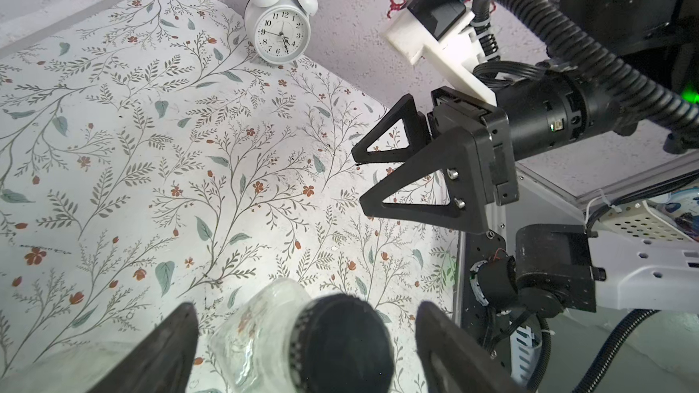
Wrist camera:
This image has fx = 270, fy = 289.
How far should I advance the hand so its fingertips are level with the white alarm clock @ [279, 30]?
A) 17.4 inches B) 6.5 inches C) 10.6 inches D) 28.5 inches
A) 17.4 inches
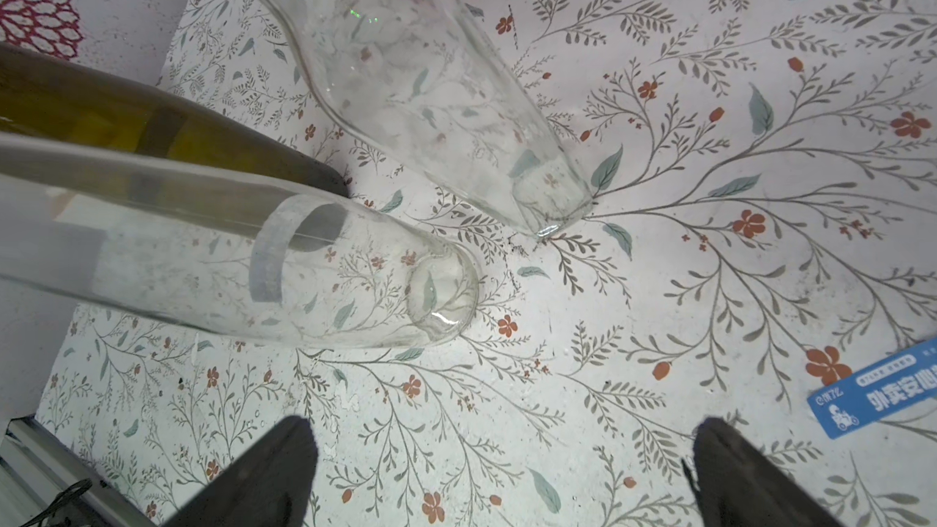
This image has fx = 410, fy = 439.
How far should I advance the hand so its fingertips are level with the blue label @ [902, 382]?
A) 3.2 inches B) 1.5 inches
A) 3.2 inches
